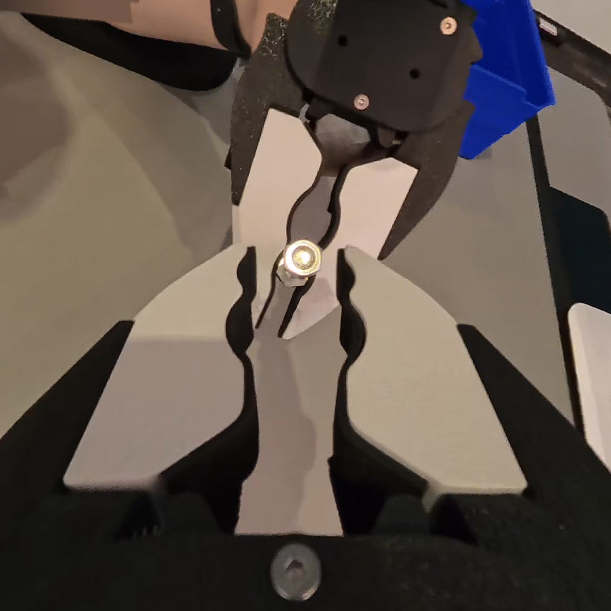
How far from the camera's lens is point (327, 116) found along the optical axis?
18.0 cm

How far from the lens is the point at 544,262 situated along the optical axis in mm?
459

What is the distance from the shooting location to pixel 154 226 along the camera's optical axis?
306 mm

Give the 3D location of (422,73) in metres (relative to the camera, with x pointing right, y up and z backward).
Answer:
(0.045, 0.090, -0.156)

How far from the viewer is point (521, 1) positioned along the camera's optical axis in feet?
1.51

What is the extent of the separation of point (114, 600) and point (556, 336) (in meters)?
0.46

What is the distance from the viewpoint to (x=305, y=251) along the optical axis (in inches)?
6.01

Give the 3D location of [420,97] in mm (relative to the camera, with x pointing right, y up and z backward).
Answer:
(45, 82, -158)

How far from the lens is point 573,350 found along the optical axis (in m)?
0.42

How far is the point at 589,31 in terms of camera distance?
2.54m

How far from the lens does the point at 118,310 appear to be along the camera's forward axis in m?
0.28

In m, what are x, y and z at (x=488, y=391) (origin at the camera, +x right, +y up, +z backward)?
(0.034, -0.016, -0.079)

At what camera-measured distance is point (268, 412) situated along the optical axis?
28.9 centimetres

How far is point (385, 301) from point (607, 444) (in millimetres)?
404
